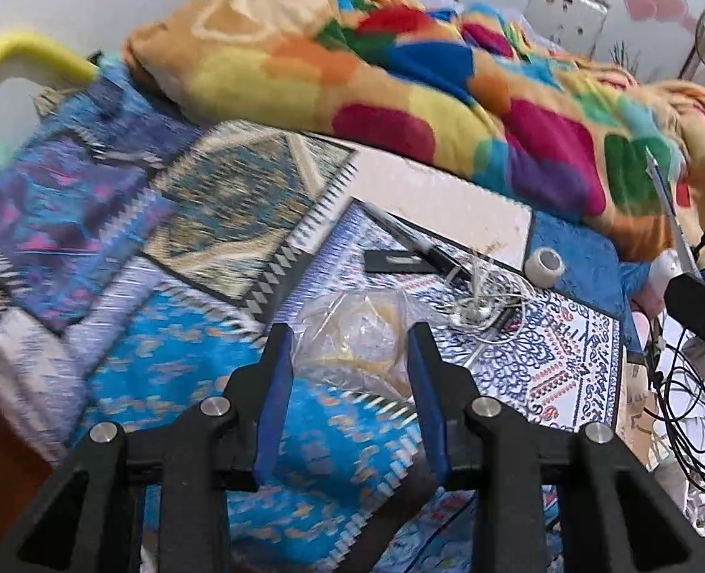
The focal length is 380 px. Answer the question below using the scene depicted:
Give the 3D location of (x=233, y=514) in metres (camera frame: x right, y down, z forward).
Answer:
(-0.099, 0.196, 0.271)

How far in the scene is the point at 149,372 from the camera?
272 millimetres

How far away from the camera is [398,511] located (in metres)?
0.267

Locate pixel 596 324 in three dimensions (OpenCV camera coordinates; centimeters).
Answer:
(25.6, 4.8, 34.4)

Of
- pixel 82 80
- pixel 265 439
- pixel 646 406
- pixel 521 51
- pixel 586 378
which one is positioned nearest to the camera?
pixel 265 439

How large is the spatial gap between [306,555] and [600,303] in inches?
15.16

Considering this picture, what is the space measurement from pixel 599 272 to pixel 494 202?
15.5 cm

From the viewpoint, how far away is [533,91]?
453mm

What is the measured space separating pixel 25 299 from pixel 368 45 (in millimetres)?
613

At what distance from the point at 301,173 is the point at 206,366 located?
0.240 metres

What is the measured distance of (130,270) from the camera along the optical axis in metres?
0.317

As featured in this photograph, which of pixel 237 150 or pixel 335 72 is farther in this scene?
pixel 335 72

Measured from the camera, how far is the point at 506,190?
0.466 meters

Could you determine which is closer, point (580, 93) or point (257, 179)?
point (257, 179)

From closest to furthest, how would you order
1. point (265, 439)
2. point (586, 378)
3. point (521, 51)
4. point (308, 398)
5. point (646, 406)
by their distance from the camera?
1. point (265, 439)
2. point (308, 398)
3. point (586, 378)
4. point (646, 406)
5. point (521, 51)

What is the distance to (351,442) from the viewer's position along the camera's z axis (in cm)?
26.7

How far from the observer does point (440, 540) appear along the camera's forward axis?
0.887ft

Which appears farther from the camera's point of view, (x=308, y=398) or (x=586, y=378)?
(x=586, y=378)

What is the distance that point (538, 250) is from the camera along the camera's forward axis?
0.356m

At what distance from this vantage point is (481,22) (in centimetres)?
74.6

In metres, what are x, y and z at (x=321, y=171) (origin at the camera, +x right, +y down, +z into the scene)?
(-0.036, -0.129, 0.417)

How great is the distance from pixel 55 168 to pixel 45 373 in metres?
0.258

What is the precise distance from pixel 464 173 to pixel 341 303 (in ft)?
1.352
